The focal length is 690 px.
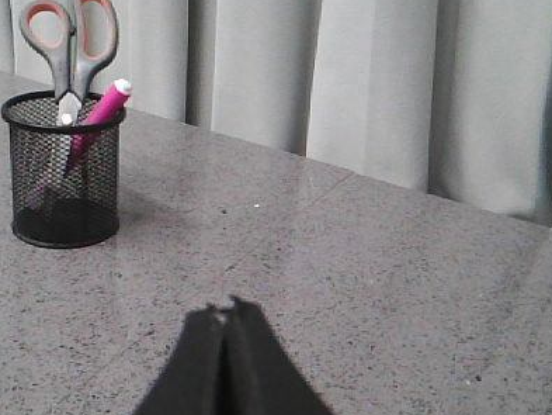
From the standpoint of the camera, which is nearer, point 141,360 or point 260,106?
point 141,360

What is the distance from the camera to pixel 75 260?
489 millimetres

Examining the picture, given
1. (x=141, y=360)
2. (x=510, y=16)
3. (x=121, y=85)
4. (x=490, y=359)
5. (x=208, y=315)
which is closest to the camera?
(x=208, y=315)

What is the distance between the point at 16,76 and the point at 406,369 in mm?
680

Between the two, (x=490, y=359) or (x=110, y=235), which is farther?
(x=110, y=235)

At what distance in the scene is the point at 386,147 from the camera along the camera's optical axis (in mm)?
680

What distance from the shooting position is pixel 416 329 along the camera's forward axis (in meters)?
0.460

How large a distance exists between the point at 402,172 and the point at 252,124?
6.66 inches

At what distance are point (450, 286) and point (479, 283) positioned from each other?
2.5 centimetres

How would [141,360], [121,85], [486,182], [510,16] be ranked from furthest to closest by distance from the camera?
1. [486,182]
2. [510,16]
3. [121,85]
4. [141,360]

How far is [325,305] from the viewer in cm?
47.4

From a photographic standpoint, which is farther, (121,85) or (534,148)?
(534,148)

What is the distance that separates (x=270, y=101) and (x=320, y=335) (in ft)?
1.132

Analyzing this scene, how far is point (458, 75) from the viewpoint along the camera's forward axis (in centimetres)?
65.9

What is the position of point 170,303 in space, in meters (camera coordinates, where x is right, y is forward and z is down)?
(-0.070, 0.456, 0.063)

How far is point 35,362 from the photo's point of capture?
387 mm

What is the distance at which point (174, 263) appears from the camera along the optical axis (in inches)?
19.74

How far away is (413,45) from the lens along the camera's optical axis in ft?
2.118

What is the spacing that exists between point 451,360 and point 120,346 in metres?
0.201

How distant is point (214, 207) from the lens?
59.3 cm

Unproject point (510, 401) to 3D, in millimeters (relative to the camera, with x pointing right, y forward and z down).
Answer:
(131, 407, 109)

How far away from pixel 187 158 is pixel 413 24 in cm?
25.1

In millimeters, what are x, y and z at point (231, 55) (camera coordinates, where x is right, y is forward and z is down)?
(-48, 725, -162)
